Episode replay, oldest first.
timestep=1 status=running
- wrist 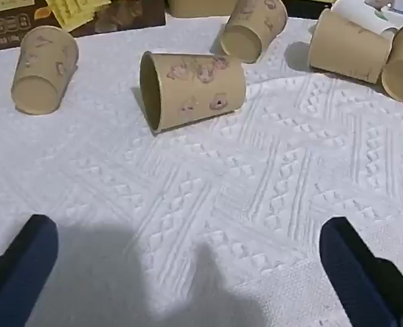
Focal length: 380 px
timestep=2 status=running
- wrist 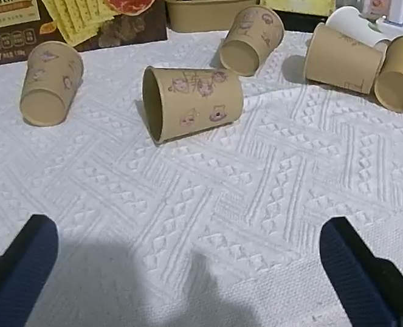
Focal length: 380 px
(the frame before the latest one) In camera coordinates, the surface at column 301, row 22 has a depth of 20.9 inches.
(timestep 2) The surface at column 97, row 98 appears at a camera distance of 17.1 inches.
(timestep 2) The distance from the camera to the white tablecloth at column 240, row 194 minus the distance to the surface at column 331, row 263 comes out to 7.7 inches.
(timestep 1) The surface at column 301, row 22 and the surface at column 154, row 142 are 13.5 inches apart.
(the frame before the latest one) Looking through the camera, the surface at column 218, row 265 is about 9.3 inches away.
